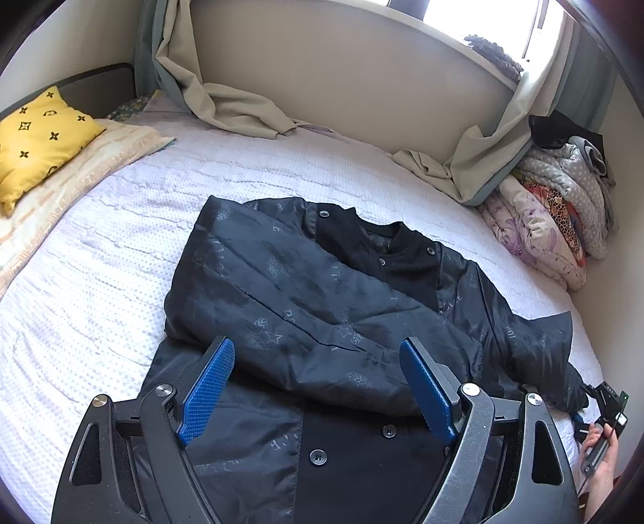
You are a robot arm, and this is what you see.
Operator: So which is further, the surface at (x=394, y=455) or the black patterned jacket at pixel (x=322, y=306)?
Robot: The black patterned jacket at pixel (x=322, y=306) is farther.
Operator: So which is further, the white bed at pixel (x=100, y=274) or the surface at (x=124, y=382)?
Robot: The white bed at pixel (x=100, y=274) is farther.
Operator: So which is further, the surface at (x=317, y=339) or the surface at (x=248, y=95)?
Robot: The surface at (x=248, y=95) is farther.
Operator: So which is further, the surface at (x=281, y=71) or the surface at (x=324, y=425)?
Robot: The surface at (x=281, y=71) is farther.
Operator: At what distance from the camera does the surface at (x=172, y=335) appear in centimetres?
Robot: Around 19.3 cm.
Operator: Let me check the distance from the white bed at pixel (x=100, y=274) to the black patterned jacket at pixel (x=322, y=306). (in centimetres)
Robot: Around 28.8 cm.
